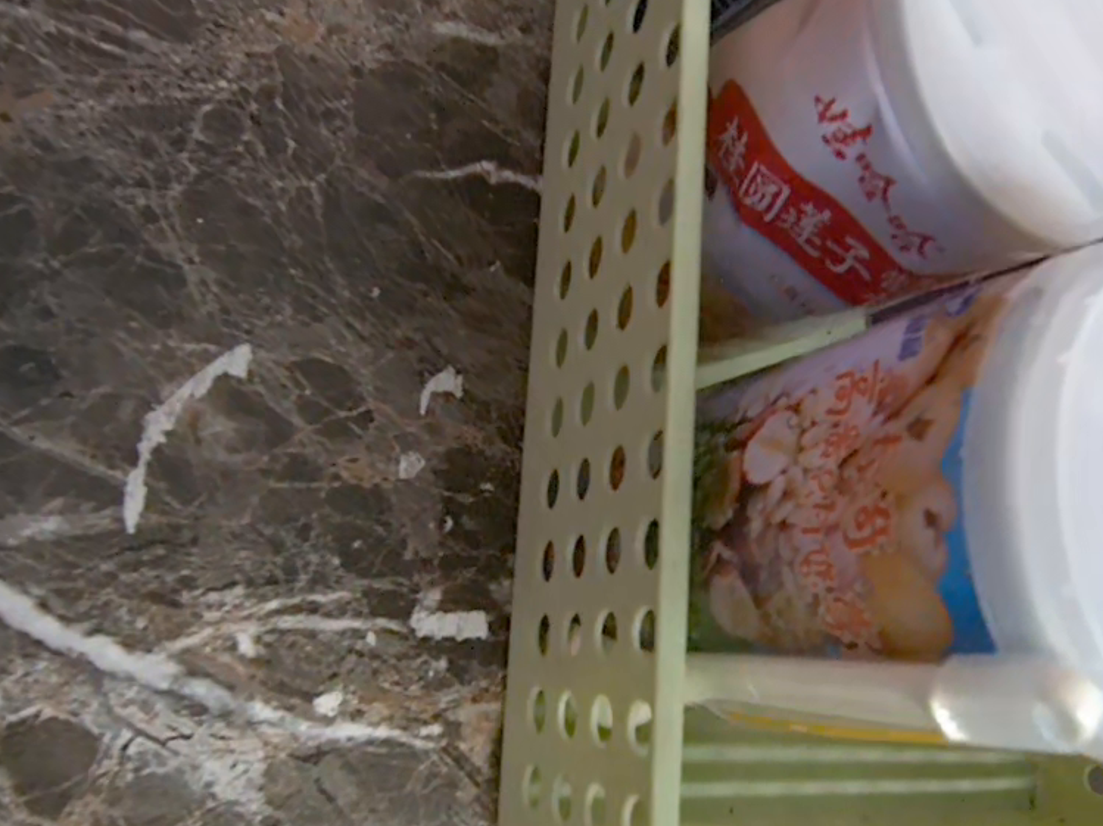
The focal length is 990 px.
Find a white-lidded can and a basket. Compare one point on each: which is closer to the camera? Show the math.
White-lidded can: pixel (1019, 477), depth ≈ 11.6 cm
Basket: pixel (617, 809), depth ≈ 15.8 cm
Compare the depths: 11.6 < 15.8
Closer to the camera: white-lidded can
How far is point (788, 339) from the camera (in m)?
0.203
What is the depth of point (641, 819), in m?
0.151
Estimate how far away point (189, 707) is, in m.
0.195
